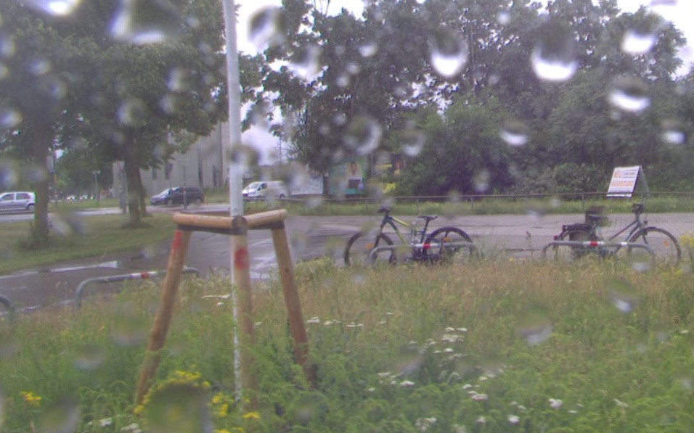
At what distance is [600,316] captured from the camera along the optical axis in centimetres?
552

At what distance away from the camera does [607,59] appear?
44856 millimetres

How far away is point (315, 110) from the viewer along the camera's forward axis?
48.6 metres

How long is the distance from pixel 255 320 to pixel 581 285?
3.12m

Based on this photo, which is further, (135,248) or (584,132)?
(584,132)

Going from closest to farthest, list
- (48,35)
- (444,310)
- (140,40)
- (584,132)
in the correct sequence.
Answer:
(444,310)
(48,35)
(140,40)
(584,132)

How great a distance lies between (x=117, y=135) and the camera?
28783 mm

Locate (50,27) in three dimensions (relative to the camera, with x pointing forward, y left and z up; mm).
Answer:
(18785, 6981, 4398)

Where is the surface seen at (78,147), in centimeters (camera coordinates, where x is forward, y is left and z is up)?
(3012, 1014, 261)

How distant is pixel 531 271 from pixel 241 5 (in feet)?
17.4

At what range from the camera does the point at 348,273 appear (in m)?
9.10

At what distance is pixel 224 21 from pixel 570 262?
6.86 metres

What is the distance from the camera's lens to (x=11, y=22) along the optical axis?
16430 millimetres

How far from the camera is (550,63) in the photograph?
50.2m

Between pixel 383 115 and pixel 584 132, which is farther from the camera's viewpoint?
pixel 383 115

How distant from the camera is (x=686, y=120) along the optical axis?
1566 inches

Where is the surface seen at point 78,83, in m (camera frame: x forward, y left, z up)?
(17.39, 5.88, 2.88)

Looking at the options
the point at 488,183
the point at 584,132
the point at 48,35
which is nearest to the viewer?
the point at 48,35

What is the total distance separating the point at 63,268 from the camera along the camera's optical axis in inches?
545

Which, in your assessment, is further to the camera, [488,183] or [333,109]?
[333,109]

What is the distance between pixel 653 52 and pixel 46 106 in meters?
36.7

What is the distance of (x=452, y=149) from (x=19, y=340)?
35.8 metres

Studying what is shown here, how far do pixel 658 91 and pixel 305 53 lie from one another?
24060 millimetres
